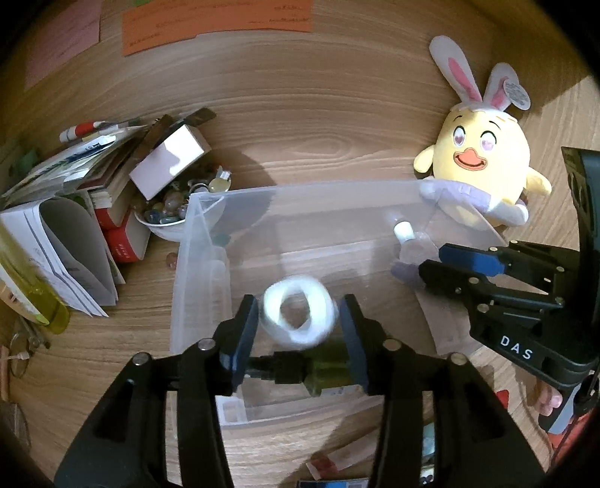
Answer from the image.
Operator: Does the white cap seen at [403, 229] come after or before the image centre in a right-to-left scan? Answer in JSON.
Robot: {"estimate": "before"}
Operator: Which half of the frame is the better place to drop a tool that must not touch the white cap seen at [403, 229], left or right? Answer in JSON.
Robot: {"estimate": "left"}
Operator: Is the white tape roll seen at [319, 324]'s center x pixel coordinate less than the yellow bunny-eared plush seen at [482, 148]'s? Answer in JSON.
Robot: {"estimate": "yes"}
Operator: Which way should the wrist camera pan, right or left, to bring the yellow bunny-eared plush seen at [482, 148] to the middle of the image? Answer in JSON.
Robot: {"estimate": "right"}
